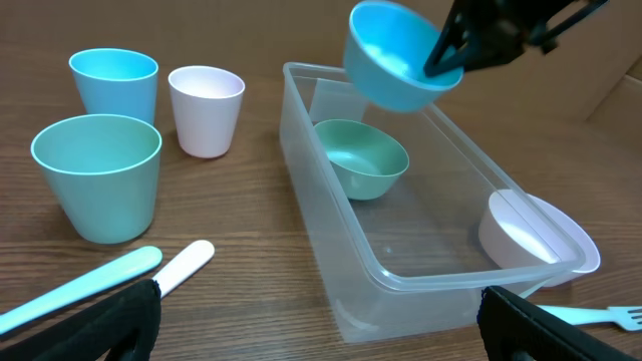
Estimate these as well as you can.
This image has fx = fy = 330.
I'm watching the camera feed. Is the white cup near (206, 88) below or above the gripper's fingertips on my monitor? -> In the photo, the white cup near (206, 88) is above the gripper's fingertips.
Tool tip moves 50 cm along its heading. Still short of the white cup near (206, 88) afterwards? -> No.
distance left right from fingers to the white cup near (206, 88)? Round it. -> I'd say 13 cm left.
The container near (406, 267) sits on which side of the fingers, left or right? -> Right.
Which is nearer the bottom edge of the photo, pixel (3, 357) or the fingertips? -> Pixel (3, 357) is nearer the bottom of the photo than the fingertips.
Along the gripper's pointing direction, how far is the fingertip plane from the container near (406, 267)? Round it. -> Looks like 18 cm.
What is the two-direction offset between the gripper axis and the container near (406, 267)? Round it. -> You'd move 8 cm right and 15 cm down.
